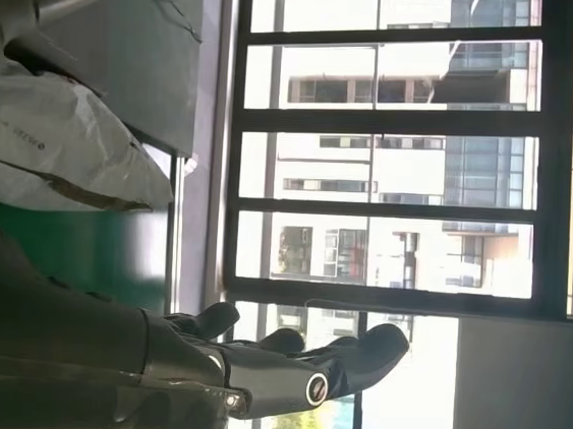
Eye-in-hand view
Give me the range from the camera to the package at pixel (71, 141).
Options: 0.07 m | 0.13 m | 0.23 m | 0.42 m
0.42 m
In this picture, how far from the camera is point (452, 363)?
Options: 2.18 m | 3.68 m
2.18 m
Give an estimate of the distance between point (346, 67) and the package at pixel (71, 141).
Options: 2.42 m | 1.52 m
2.42 m
How far is point (440, 26) from point (317, 124)?
Options: 0.43 m | 0.87 m
0.87 m
camera distance: point (440, 26) less than point (68, 202)?
Options: Yes | No
No
How far would I have to move to get from point (68, 202) to point (363, 134) in a straight line?
Options: 3.47 m | 2.25 m
2.25 m
Distance from point (452, 363) to point (392, 249)?
Options: 1.22 m | 0.66 m
0.66 m
